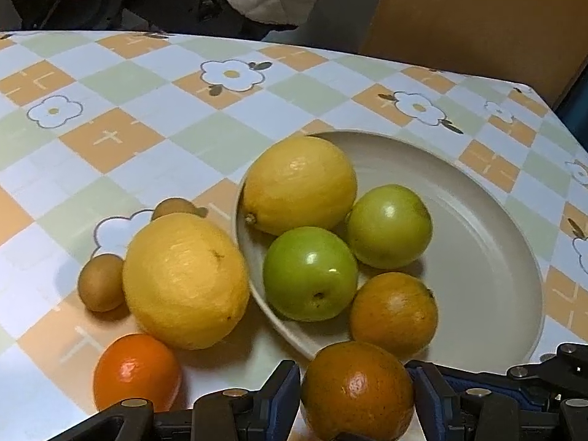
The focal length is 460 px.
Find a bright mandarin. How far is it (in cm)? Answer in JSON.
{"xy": [137, 371], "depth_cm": 16.2}
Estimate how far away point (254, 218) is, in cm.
23.7
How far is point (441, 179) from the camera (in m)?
0.33
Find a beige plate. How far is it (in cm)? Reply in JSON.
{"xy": [489, 230], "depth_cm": 31.8}
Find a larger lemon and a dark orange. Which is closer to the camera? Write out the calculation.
Larger lemon: at (186, 279), depth ≈ 17.0 cm
Dark orange: at (357, 393), depth ≈ 14.5 cm
Compare the depths: 14.5 < 17.0
Answer: dark orange
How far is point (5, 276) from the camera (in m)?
0.19
